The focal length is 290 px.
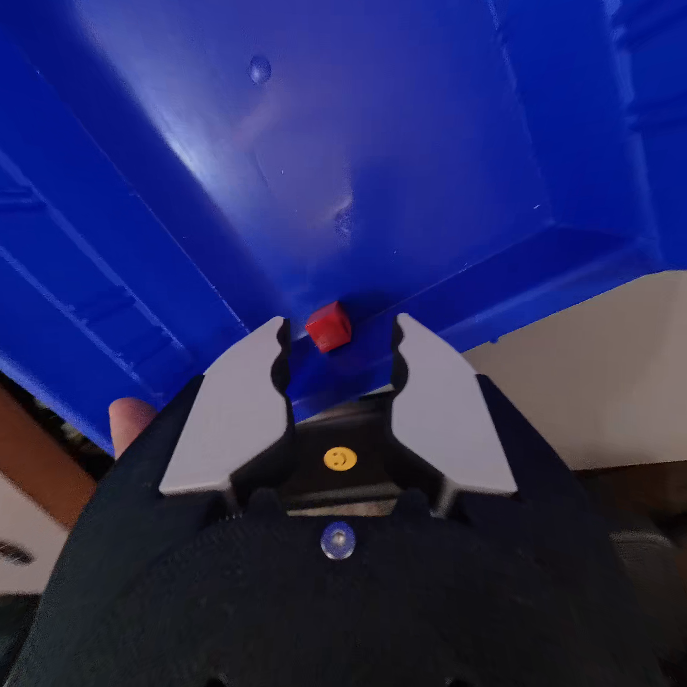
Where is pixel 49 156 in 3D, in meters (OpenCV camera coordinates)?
(-0.129, -0.082, 0.126)

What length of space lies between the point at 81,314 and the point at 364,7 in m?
0.169

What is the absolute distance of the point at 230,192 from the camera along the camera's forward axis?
155mm

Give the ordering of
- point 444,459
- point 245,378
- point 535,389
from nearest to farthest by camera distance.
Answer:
point 444,459 < point 245,378 < point 535,389

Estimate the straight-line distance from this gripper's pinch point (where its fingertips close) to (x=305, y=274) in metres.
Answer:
0.048

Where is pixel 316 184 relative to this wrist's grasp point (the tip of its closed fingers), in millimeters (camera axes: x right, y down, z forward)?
(-13, -74, 6)

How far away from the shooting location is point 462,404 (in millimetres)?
82

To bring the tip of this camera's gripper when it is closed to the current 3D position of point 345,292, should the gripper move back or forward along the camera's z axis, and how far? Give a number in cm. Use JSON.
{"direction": "forward", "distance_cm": 3.2}

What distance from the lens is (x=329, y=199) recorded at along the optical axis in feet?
0.505

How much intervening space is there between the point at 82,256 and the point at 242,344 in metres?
0.083

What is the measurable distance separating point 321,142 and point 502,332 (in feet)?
0.411

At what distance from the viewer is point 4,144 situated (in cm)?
11.3

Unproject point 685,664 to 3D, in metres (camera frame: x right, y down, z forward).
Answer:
(0.210, 0.198, 0.177)

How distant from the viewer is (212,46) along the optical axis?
5.03 inches

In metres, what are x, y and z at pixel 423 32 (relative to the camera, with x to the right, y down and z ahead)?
(0.033, -0.130, 0.120)

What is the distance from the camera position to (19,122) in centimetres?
12.1

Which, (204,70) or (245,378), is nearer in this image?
(245,378)

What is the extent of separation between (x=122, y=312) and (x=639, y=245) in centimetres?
21.1

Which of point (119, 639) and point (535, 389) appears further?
point (535, 389)

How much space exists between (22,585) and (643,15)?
0.503 m

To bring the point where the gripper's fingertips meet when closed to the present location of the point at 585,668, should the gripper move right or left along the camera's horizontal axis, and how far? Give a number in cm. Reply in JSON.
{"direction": "right", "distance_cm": 3.3}

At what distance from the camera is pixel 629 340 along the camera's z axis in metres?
0.175

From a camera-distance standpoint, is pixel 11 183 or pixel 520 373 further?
pixel 520 373

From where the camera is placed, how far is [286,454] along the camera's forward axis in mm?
73

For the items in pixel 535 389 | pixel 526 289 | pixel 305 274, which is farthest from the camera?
pixel 535 389

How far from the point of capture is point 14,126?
11.9 cm
